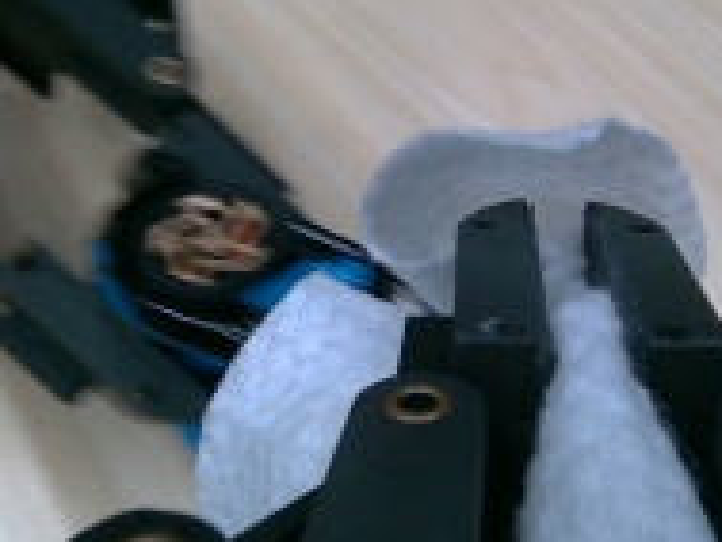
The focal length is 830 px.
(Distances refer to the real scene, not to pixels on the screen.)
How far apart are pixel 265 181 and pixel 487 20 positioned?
0.451ft

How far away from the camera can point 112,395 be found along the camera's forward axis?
137 mm

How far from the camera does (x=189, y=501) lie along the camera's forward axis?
0.173 m

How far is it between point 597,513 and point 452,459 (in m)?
0.013

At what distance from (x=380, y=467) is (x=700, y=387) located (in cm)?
3.2

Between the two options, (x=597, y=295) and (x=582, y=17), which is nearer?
(x=597, y=295)

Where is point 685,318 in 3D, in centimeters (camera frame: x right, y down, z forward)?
(3.1, 0.5, 7.7)

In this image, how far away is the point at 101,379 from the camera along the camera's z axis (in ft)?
0.441

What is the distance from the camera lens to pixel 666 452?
0.227 feet

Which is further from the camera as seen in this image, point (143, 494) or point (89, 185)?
point (89, 185)

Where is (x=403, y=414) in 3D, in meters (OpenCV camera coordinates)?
(0.004, 0.011, 0.067)

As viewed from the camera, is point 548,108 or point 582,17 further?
point 582,17

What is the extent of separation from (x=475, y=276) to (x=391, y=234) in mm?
33

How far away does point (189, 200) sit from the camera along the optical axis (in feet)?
0.456

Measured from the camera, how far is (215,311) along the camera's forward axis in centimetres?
13.8

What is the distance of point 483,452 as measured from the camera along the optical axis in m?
0.062

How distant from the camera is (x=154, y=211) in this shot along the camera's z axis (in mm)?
140

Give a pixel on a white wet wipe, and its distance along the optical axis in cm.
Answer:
(597, 513), 6.3 cm
